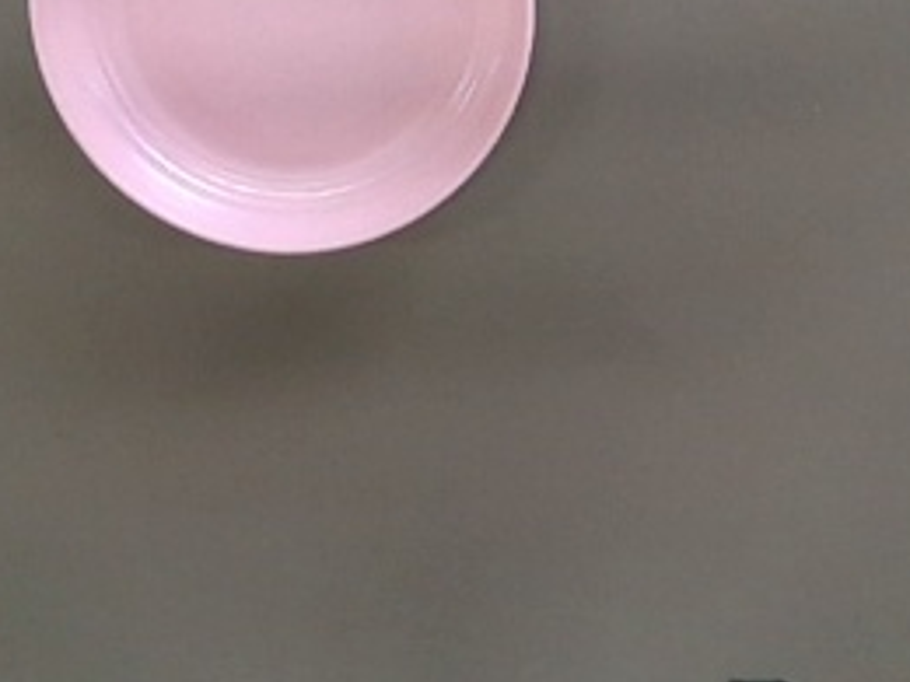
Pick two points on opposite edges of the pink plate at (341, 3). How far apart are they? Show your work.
Real span ≈ 20.0 cm
Opposite edges: (29, 3), (537, 3)
Span in the image = 537 - 29 = 508 px
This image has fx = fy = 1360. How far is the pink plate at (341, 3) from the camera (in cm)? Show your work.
Distance = focal length × real span / span in the image = 1360 × 20.0 / 508 = 53.5 cm
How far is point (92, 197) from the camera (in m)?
0.584
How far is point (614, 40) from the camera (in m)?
0.558
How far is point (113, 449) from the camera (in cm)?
61.9
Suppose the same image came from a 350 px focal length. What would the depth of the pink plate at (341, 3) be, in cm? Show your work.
Distance = focal length × real span / span in the image = 350 × 20.0 / 508 = 13.8 cm
